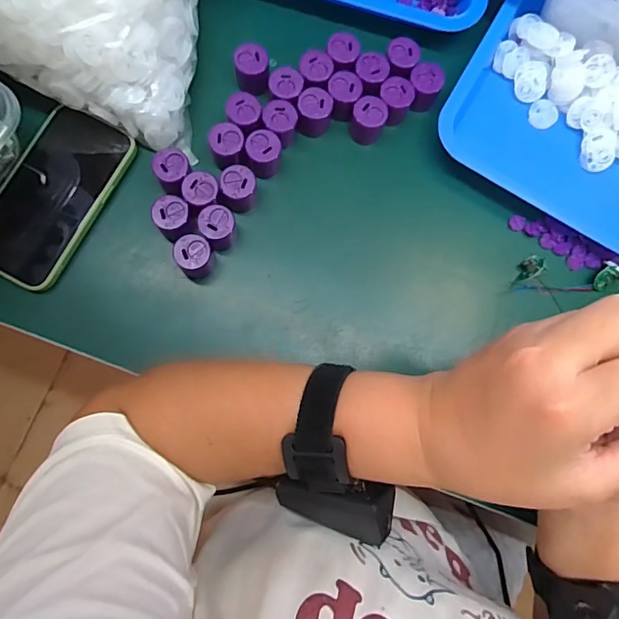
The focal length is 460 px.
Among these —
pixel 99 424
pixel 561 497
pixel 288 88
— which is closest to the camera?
pixel 561 497

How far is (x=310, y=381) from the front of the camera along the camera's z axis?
0.26m

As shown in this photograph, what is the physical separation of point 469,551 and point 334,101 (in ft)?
1.48

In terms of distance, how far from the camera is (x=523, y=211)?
405 millimetres

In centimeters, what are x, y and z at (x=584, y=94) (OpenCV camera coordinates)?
(24.7, -19.3, 41.7)

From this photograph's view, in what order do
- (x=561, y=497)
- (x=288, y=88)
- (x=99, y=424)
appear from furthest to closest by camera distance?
(x=288, y=88) > (x=99, y=424) > (x=561, y=497)

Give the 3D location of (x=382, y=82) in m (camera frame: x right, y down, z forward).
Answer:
(0.062, -0.192, 0.394)

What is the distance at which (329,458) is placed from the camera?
244 mm

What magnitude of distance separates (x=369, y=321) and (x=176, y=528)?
21.3 centimetres

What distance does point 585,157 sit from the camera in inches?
16.51

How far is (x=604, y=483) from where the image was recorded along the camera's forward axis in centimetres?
19.8

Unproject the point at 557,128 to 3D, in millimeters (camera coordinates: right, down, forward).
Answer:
(228, -166, 425)

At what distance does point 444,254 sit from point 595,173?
15.5 cm

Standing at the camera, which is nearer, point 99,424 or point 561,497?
point 561,497

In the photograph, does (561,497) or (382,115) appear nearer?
(561,497)

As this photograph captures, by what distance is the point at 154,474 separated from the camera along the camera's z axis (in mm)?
250

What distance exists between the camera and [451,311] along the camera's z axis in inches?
15.63

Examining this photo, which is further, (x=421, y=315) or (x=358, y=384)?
(x=421, y=315)

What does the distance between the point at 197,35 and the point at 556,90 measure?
0.32m

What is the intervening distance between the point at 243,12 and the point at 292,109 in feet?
0.41

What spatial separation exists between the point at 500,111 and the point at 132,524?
42.9 cm

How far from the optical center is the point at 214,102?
0.41 m

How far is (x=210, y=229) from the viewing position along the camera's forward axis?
0.36m
